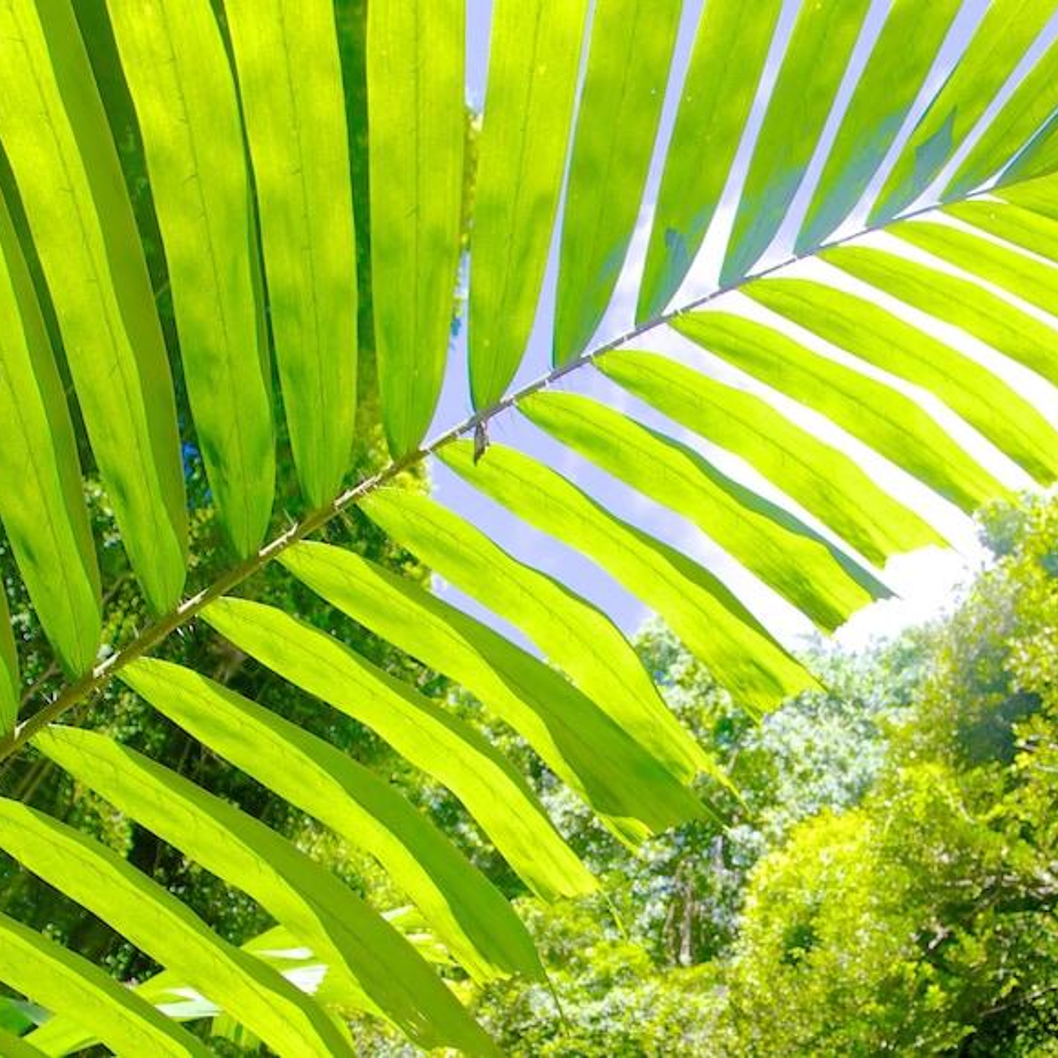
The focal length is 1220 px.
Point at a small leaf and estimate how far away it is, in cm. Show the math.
Location: (351, 814)
Endpoints: (141, 659), (540, 965)
Size in the image = sqrt((540 - 141)^2 + (965 - 659)^2) = 503 px
True size: about 32.1 cm
Depth = focal length * true size / size in the image = 1220 * 32.1 / 503 = 77.9 cm
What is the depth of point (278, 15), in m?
0.669
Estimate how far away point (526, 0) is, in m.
0.709
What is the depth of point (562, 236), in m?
0.793
